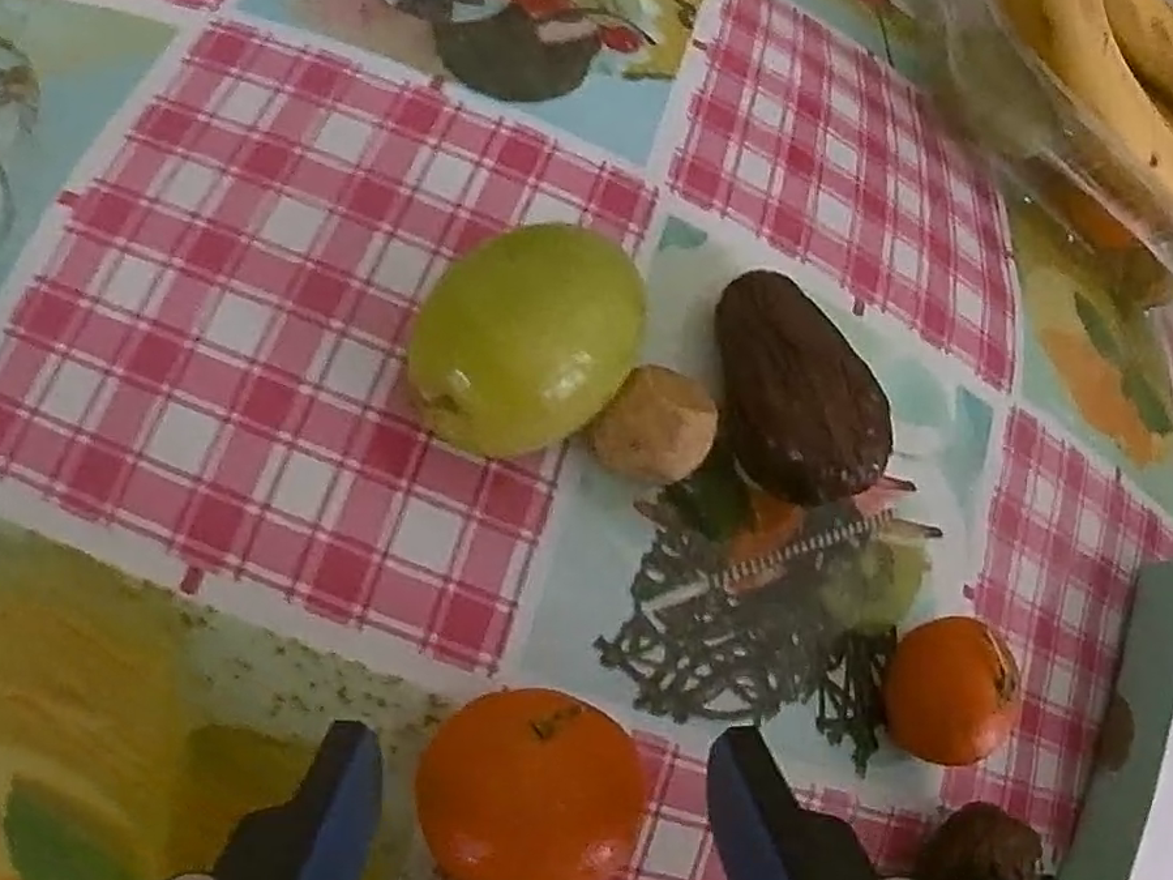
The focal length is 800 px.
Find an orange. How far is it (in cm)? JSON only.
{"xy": [526, 785], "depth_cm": 12.4}
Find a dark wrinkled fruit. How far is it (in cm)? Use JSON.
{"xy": [809, 419], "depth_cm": 16.1}
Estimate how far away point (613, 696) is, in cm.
16.5
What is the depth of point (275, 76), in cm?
16.5
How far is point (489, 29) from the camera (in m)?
0.18
